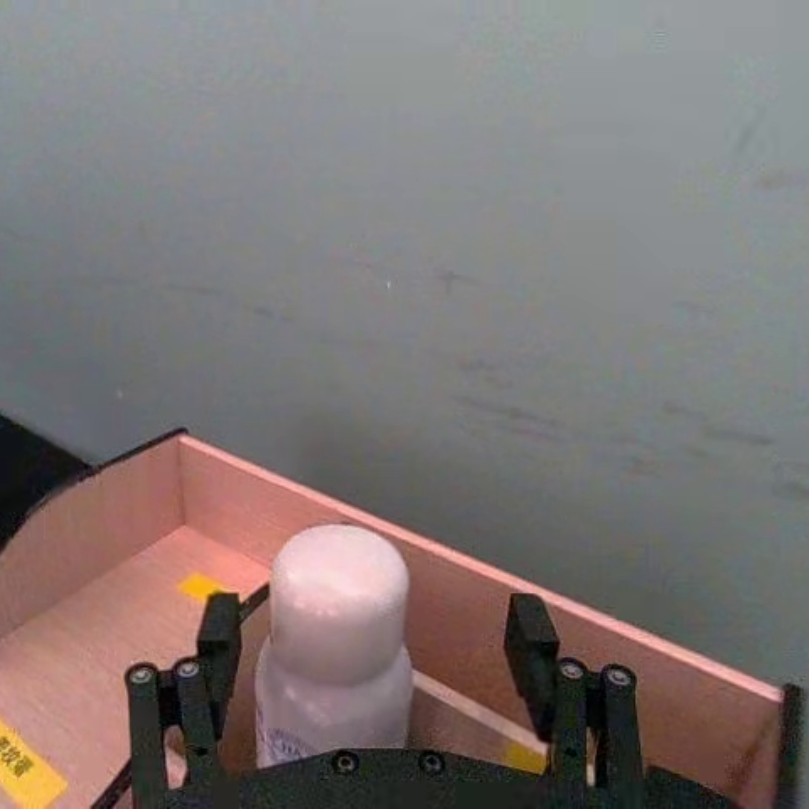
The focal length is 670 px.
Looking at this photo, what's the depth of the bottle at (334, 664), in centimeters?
I'd estimate 16.2 centimeters.
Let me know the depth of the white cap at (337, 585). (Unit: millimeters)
Its depth is about 161 millimeters.
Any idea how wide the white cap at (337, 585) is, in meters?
Close to 0.033 meters.
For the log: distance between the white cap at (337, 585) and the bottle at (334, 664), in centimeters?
It's about 2.0 centimeters.
